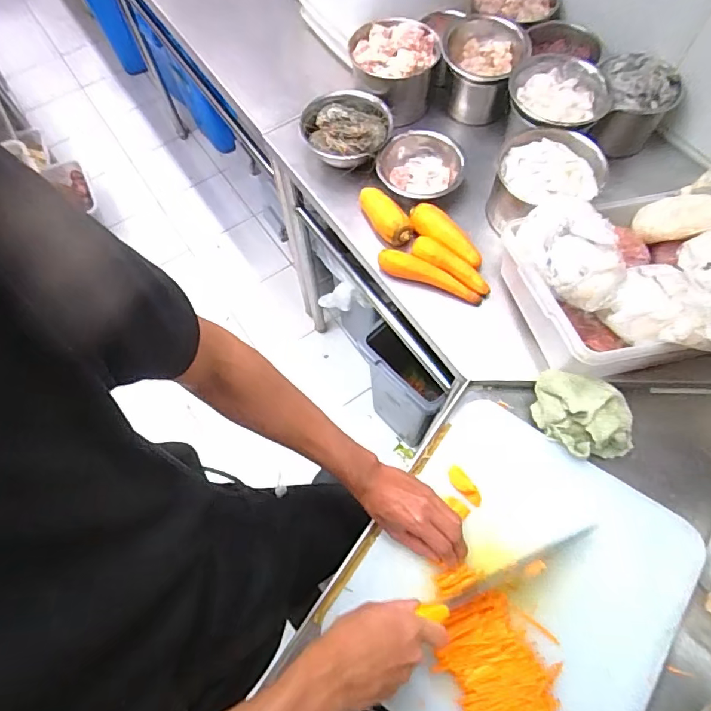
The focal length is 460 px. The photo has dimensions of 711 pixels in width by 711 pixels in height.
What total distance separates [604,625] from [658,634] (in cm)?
5.8

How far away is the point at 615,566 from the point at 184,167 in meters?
2.34

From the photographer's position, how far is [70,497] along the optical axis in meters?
0.27

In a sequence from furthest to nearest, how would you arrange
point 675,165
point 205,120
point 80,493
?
point 205,120 > point 675,165 > point 80,493

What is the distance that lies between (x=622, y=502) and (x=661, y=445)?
137mm

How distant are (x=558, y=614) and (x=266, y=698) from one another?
434mm

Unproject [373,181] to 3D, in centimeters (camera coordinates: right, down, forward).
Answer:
(3.3, -33.0, 87.9)

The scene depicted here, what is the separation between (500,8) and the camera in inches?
36.48

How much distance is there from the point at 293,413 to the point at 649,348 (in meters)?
0.48

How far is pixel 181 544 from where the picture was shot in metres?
0.37

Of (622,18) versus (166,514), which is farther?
(622,18)

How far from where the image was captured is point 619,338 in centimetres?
68.1

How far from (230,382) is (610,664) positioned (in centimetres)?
56.9

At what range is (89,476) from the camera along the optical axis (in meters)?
0.29

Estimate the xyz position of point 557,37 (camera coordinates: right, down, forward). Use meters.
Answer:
(0.406, -0.637, 0.928)

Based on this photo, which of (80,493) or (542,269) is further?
(542,269)

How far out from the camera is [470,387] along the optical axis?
28.42 inches

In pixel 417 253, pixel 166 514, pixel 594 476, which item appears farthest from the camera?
pixel 417 253

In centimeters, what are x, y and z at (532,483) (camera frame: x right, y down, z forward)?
(25.7, 18.6, 67.1)

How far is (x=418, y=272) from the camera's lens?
30.72 inches

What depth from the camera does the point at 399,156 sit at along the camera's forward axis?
882 mm

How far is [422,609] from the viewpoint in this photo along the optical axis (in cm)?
48.8

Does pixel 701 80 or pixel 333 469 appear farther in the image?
pixel 701 80
